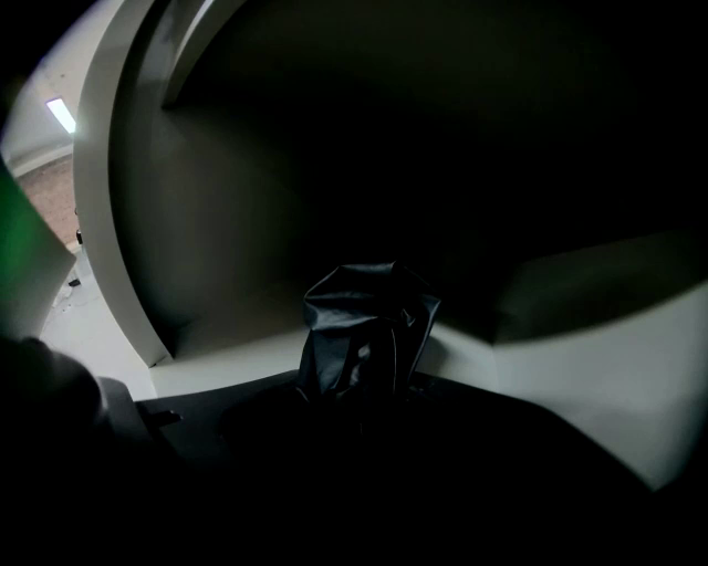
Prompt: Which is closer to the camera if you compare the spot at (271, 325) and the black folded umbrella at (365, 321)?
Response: The black folded umbrella at (365, 321)

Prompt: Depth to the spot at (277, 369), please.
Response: 0.113 m

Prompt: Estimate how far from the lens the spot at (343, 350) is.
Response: 0.086 m

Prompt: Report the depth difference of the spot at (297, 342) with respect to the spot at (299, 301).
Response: -0.051 m

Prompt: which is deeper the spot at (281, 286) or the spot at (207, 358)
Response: The spot at (281, 286)

